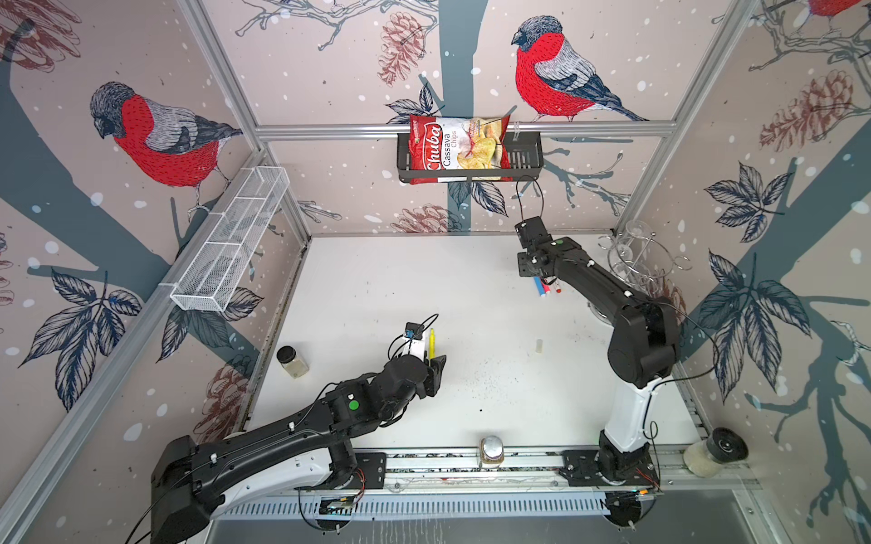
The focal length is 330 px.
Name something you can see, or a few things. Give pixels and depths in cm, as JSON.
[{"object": "small jar black lid", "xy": [286, 354], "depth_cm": 83.1}, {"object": "chrome spiral glass holder", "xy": [637, 258], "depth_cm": 116.2}, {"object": "red cassava chips bag", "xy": [442, 148], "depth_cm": 89.8}, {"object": "black wire basket", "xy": [527, 154], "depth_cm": 96.3}, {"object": "right jar black lid", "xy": [724, 444], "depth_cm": 67.7}]
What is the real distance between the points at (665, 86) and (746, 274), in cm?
52.5
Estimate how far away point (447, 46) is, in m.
0.822
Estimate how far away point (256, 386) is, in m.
0.928
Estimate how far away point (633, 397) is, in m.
0.556
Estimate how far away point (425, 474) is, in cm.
74.9
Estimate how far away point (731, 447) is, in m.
0.674
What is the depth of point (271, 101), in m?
0.900
